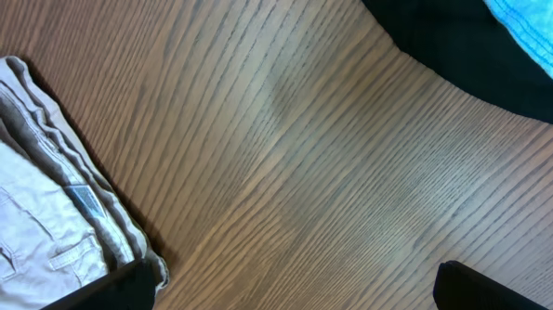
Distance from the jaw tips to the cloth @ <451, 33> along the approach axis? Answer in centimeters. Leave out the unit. 16.7
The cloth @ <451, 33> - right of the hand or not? yes
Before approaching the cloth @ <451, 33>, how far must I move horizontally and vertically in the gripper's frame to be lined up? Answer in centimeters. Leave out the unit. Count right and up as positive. (11.3, 6.8)
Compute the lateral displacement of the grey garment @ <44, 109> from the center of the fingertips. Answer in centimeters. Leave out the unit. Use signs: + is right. -23.2
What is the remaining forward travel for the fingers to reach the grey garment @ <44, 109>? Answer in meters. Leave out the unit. 0.198
